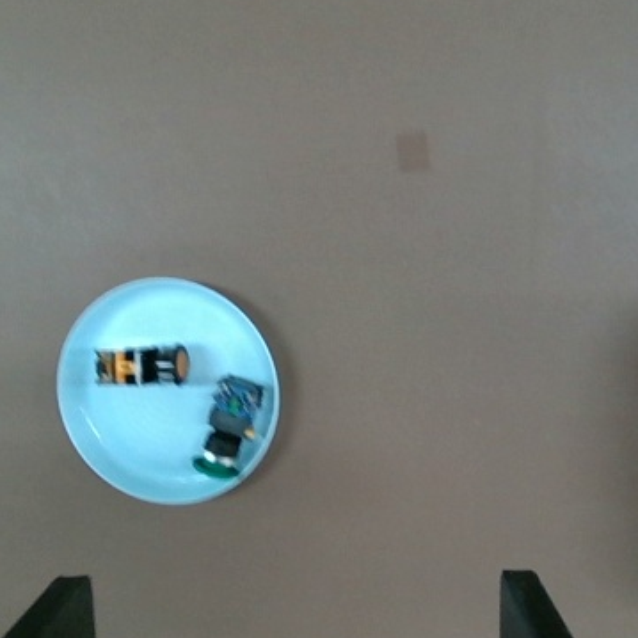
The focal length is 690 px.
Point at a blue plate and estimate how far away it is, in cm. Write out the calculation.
Position in the image: (139, 434)
Edges: (86, 310), (249, 473)
Span in pixels = √((249 − 86)² + (473 − 310)²) = 231 px
Real span ≈ 18.9 cm
Distance = focal length × real span ÷ span in pixels = 690 × 18.9 ÷ 231 = 56.5 cm
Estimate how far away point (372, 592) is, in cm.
57.5
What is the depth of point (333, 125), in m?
0.542
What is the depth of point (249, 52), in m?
0.543
